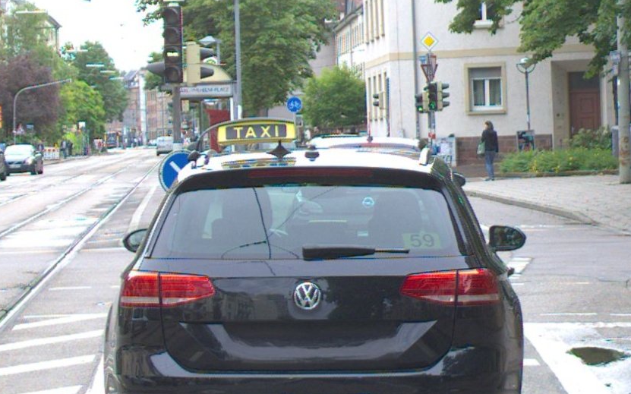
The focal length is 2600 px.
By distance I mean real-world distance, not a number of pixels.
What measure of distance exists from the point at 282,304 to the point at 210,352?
34 cm

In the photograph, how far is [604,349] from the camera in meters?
18.9

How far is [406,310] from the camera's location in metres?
10.1

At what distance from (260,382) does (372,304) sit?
527mm

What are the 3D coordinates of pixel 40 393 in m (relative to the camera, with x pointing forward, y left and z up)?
(15.60, 1.64, -1.17)

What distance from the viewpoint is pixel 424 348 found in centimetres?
1012

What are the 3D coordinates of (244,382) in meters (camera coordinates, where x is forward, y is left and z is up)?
(10.16, 0.28, -0.72)

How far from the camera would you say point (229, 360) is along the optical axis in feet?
33.1

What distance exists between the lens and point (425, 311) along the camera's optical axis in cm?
1016

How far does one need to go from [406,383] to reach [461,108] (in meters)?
69.0

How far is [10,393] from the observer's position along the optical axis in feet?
51.3

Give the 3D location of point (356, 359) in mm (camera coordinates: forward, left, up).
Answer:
(10092, -160, -625)

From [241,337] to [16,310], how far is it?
44.1 feet

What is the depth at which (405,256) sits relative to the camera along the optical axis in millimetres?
10170

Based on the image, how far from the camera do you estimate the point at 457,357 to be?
1009 centimetres

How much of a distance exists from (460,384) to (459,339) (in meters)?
0.19

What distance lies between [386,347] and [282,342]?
1.40 ft

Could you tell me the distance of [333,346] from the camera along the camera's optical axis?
10146 millimetres
